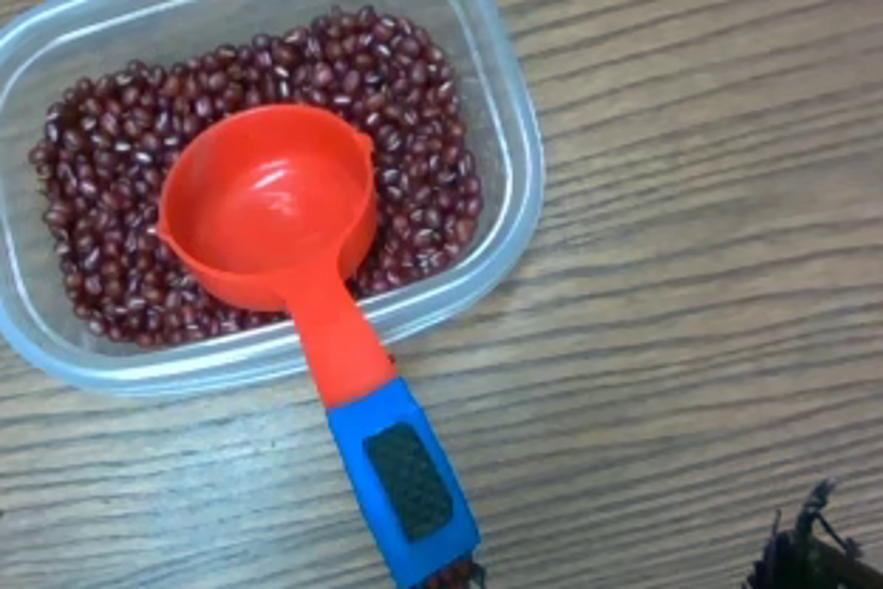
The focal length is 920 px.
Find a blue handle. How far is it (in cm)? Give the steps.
Position in the image: (408, 488)
Opposite edges: (361, 504), (448, 462)
Apparent size = √((448 − 361)² + (504 − 462)²) = 97 px
True size ≈ 2.2 cm
Distance from the camera = focal length × true size / apparent size = 920 × 2.2 / 97 = 20.9 cm
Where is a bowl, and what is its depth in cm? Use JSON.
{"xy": [188, 4], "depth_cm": 27.1}
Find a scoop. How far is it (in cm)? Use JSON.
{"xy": [270, 182], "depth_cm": 29.4}
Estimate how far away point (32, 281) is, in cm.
26.5
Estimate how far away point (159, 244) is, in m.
0.294
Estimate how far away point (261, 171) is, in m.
0.295
